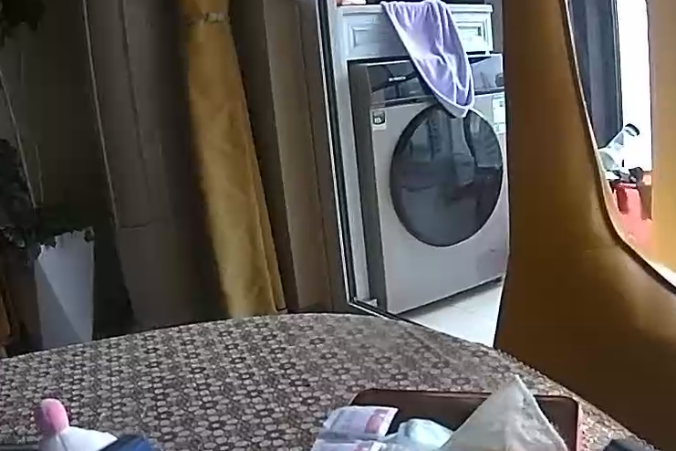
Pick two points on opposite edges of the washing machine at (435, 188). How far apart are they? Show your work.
Actual span ≈ 68.5 cm
Endpoints: (427, 88), (445, 297)
Apparent span = √((445 - 427)² + (297 - 88)²) = 210 px
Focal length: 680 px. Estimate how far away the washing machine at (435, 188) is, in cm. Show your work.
Depth = focal length · actual span / apparent span = 680 · 68.5 / 210 = 221.8 cm
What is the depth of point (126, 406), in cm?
68.1
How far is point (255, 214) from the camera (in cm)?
189.2
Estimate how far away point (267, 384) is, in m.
0.704
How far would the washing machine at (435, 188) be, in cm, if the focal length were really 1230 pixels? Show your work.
Depth = focal length · actual span / apparent span = 1230 · 68.5 / 210 = 401.2 cm
